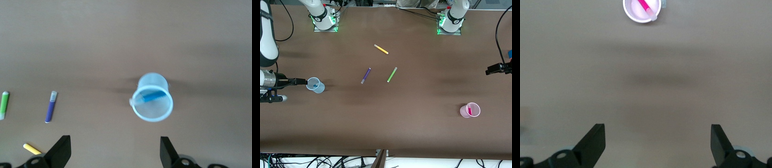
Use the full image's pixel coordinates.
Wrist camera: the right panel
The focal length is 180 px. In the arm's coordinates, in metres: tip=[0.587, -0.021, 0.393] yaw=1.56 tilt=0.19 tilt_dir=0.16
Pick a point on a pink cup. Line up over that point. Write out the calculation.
Pink cup: pixel (629, 10)
Spot straight below the gripper: (662, 45)
Gap right in the picture ≈ -0.084 m
Gap up in the picture ≈ 0.106 m
Picture right, in the arm's axes = (cos(yaw), sin(yaw)) = (cos(1.56), sin(1.56)) = (0.011, 1.000)
Picture up, in the arm's axes = (-sin(yaw), cos(yaw)) = (-1.000, 0.011)
Move = gap right × picture right + gap up × picture up = -0.084 × (0.011, 1.000) + 0.106 × (-1.000, 0.011) = (-0.107, -0.083) m
Target = tip + move = (0.587, -0.021) + (-0.107, -0.083) = (0.480, -0.104) m
Distance to move = √((-0.107)² + (-0.083)²) = 0.135 m
Lined up before moving (within 0.02 m)? 0.135 ≥ 0.02, so no
